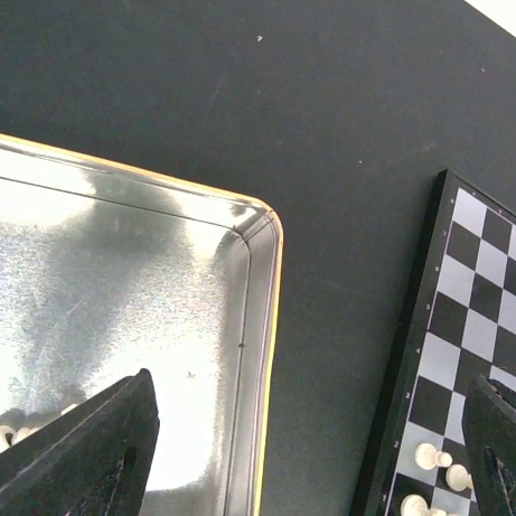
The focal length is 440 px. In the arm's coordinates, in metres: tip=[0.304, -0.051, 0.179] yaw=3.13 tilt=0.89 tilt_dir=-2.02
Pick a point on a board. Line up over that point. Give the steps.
Board: pixel (503, 306)
Going straight down, the gripper lands at: (171, 399)
Gap right in the image ≈ 0.247 m
Gap up in the image ≈ 0.074 m
Image right, in the arm's axes = (cos(yaw), sin(yaw)) = (cos(3.13), sin(3.13)) = (-1.000, 0.012)
Image up, in the arm's axes = (-sin(yaw), cos(yaw)) = (-0.012, -1.000)
Move = gap right · image right + gap up · image up = 0.247 · (-1.000, 0.012) + 0.074 · (-0.012, -1.000) = (-0.248, -0.071) m
Target = tip + move = (0.304, -0.051) + (-0.248, -0.071) = (0.056, -0.122) m
Distance to move = √((-0.248)² + (-0.071)²) = 0.258 m
Lined up to begin with (within 0.02 m)? 0.258 ≥ 0.02, so no
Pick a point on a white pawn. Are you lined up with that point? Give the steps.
White pawn: pixel (431, 459)
Going straight down, the gripper lands at: (171, 399)
Gap right in the image ≈ 0.162 m
Gap up in the image ≈ -0.035 m
Image right, in the arm's axes = (cos(yaw), sin(yaw)) = (cos(3.13), sin(3.13)) = (-1.000, 0.012)
Image up, in the arm's axes = (-sin(yaw), cos(yaw)) = (-0.012, -1.000)
Move = gap right · image right + gap up · image up = 0.162 · (-1.000, 0.012) + (-0.035) · (-0.012, -1.000) = (-0.162, 0.037) m
Target = tip + move = (0.304, -0.051) + (-0.162, 0.037) = (0.142, -0.014) m
Distance to move = √((-0.162)² + 0.037²) = 0.166 m
Lined up (within 0.02 m)? 0.166 ≥ 0.02, so no
